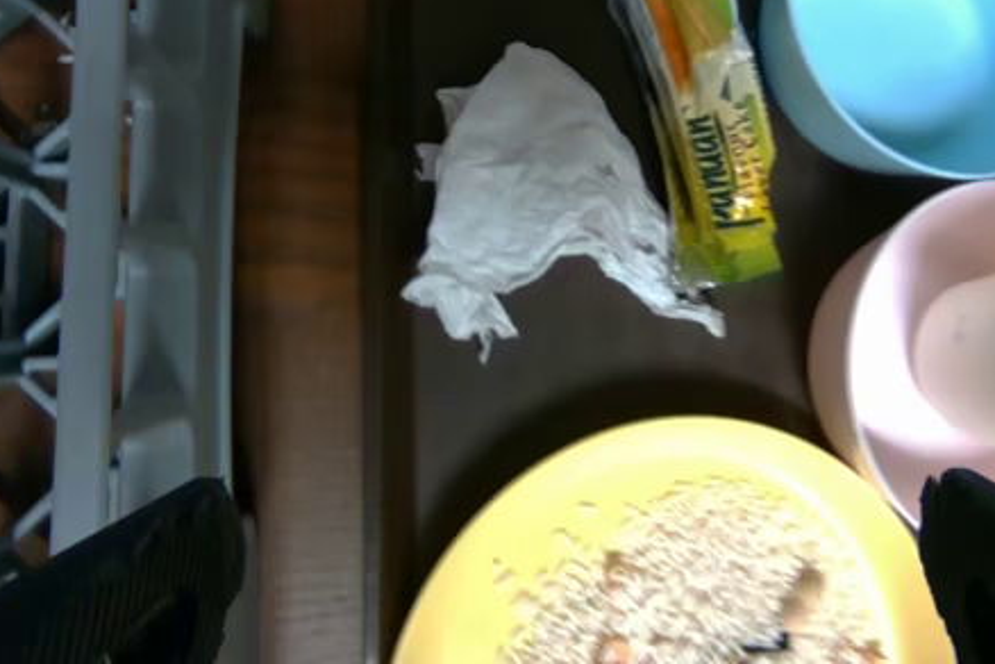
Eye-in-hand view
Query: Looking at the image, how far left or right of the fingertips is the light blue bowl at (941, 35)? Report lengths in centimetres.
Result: About 14.4 cm to the right.
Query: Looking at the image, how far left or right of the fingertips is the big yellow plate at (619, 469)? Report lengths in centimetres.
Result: About 1.6 cm to the right.
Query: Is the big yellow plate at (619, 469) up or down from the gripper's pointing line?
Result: In the gripper frame, pointing straight at the big yellow plate at (619, 469) requires the gripper to move down.
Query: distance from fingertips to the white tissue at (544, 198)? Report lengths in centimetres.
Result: That's about 14.0 cm.
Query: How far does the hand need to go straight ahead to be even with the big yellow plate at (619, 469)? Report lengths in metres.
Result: The big yellow plate at (619, 469) is 0.116 m ahead.
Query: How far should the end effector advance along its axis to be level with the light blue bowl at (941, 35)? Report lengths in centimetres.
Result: Approximately 22.4 cm.
